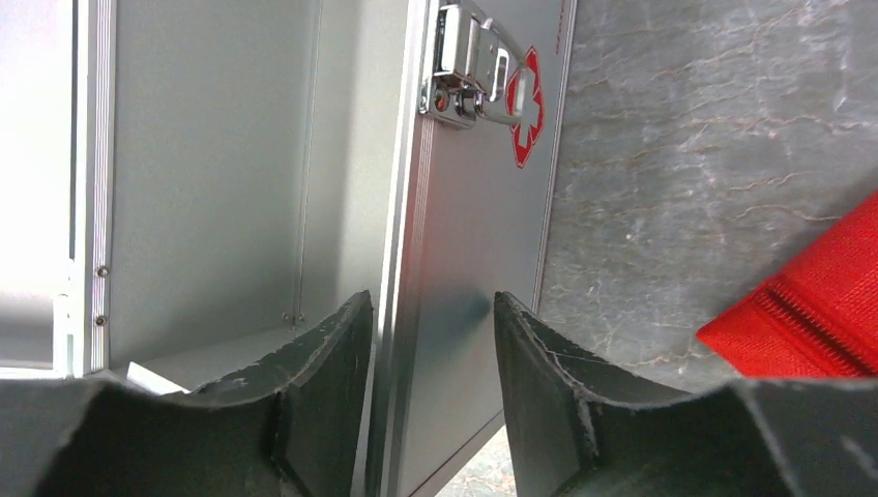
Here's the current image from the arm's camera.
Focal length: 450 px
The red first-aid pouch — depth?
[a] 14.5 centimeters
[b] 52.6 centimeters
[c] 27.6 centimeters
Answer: a
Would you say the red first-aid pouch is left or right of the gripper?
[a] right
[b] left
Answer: a
